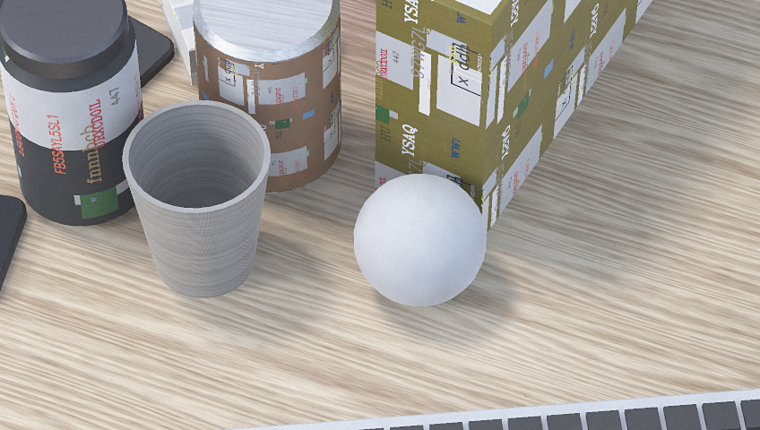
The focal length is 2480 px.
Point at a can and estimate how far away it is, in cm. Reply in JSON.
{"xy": [277, 77], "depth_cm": 123.0}
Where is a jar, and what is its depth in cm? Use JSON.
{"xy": [71, 104], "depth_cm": 120.9}
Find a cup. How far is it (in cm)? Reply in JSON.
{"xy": [199, 175], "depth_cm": 126.6}
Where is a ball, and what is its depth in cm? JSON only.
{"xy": [419, 239], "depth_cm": 121.0}
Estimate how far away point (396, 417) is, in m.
1.200
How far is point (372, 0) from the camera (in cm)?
139.3
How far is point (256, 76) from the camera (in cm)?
122.9
